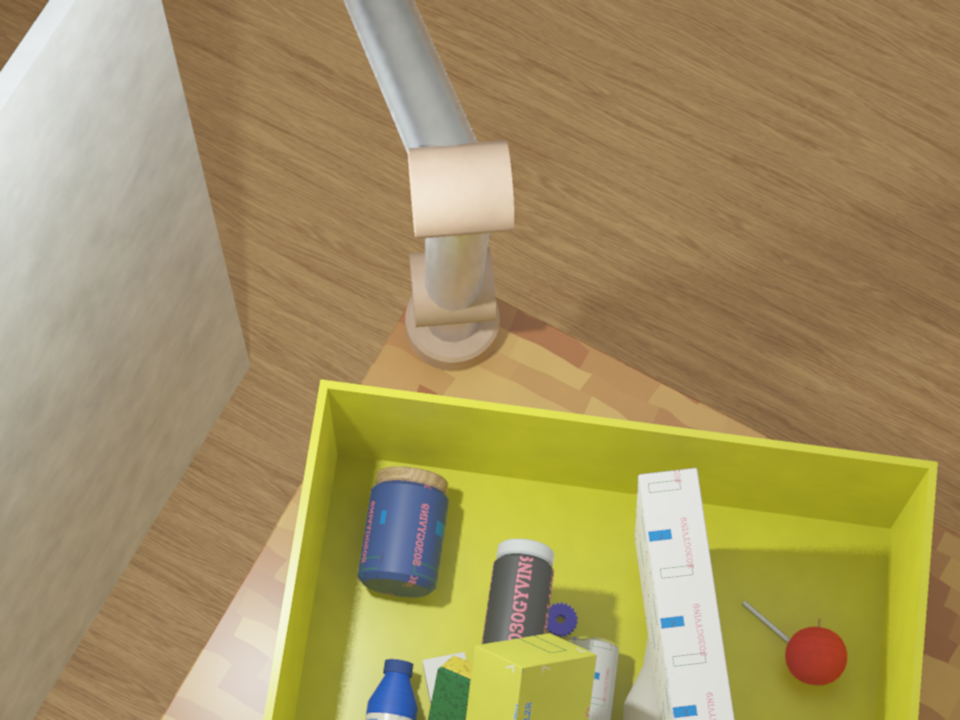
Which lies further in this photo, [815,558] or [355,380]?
[355,380]

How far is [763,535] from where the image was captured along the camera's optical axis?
2500 mm

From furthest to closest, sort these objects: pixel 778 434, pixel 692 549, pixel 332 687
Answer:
1. pixel 778 434
2. pixel 332 687
3. pixel 692 549

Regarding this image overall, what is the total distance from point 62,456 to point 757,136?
1.237m

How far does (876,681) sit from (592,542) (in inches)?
12.73

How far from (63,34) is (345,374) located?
49.81 inches

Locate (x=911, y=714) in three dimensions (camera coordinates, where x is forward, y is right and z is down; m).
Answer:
(2.219, 0.400, 0.329)

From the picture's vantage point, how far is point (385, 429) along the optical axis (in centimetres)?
242.0

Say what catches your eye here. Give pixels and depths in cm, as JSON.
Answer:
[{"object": "gear", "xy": [566, 615], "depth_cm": 246.1}]

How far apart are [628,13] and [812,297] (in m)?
0.521

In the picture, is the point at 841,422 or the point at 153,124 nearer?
the point at 153,124

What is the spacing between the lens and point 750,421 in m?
3.369

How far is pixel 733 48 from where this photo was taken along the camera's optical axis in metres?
3.564

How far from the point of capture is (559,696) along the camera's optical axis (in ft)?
7.270

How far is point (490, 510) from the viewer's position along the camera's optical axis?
98.68 inches

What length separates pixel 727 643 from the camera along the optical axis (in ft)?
8.075

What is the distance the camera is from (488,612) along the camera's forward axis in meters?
2.322

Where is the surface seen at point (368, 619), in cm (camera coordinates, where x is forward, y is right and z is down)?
(246.6, -11.5, 26.7)
